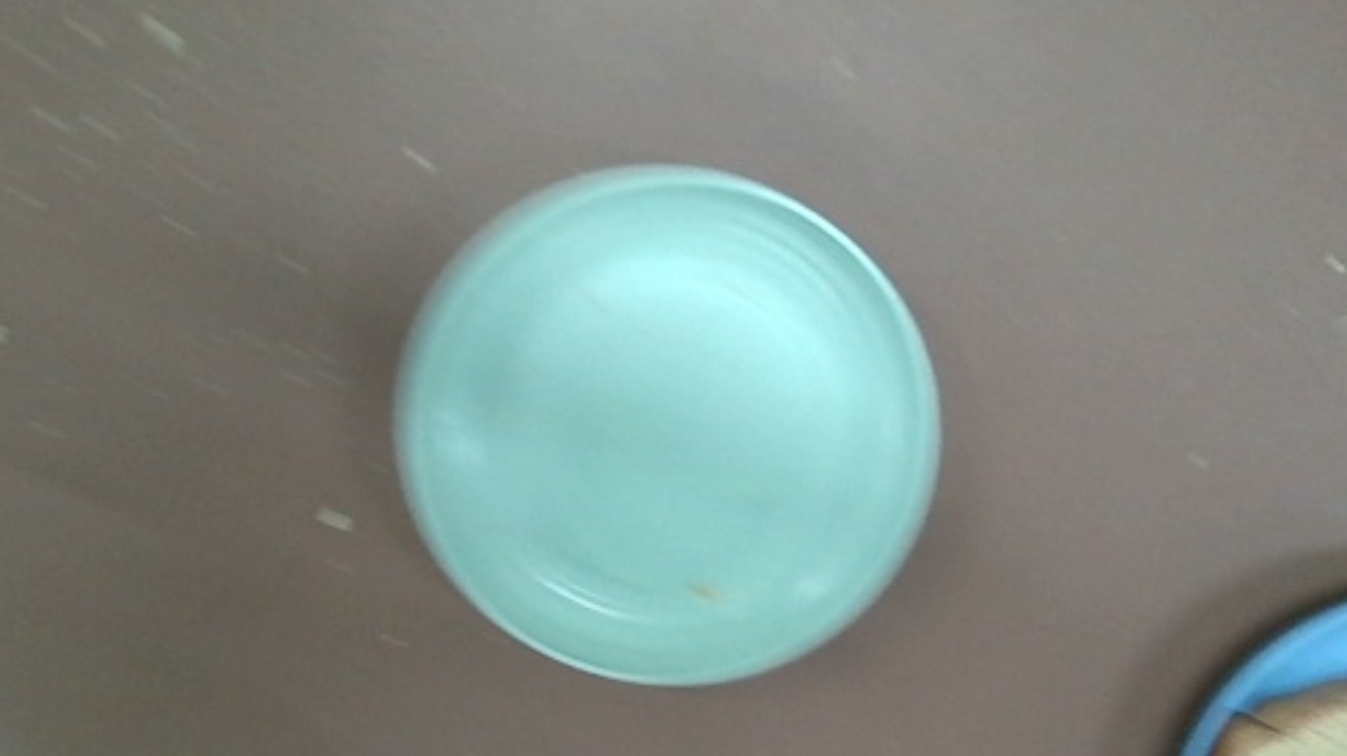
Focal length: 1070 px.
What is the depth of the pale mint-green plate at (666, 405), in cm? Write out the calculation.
True span ≈ 20.6 cm
Opposite edges: (397, 426), (938, 426)
Span in the image = 938 - 397 = 541 px
Depth = focal length × true span / span in the image = 1070 × 20.6 / 541 = 40.7 cm
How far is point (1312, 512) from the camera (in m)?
0.437
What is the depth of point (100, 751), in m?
0.472
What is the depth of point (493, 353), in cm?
40.6
